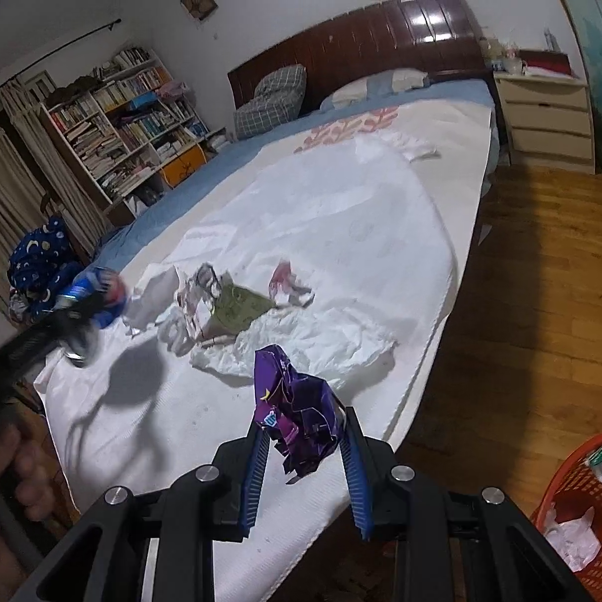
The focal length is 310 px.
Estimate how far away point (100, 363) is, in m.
0.341
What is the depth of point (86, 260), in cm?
156.6
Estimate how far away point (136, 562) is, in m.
0.051
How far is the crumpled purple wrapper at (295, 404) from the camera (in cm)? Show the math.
Real size ≈ 2.8 cm
Edge pixels: (260, 427), (327, 384)
Apparent size = √((327 − 260)² + (427 − 384)²) = 80 px
Depth = focal length × real size / apparent size = 310 × 2.8 / 80 = 10.8 cm
